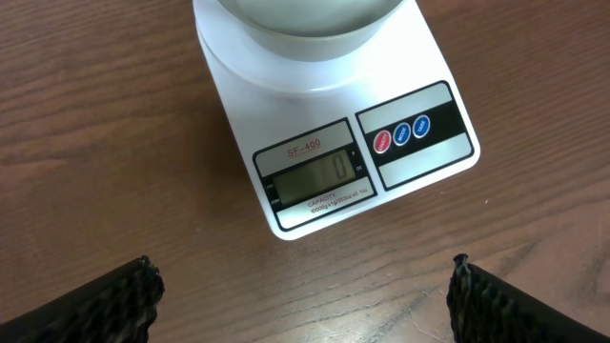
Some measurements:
Does the gap between the lens and pixel <56, 59> exceed 5 in? Yes.
Tell me the distance from the camera to pixel <18, 108>. Use inches. About 9 in.
Give me the range from the camera to pixel <127, 175>. Use inches. About 9 in.
Estimate the distance between the camera and pixel <52, 274>. Use inches. About 8 in.
Find out if pixel <50, 189> is farther than 4 in from the camera Yes.
From the camera, how far is pixel <505, 39>? Use inches. About 9 in.
How far into the scene is pixel <580, 27>, counting from the camera? Use inches. About 9 in.
how far away is pixel <580, 27> from pixel <18, 108>
Use inches. About 17 in.
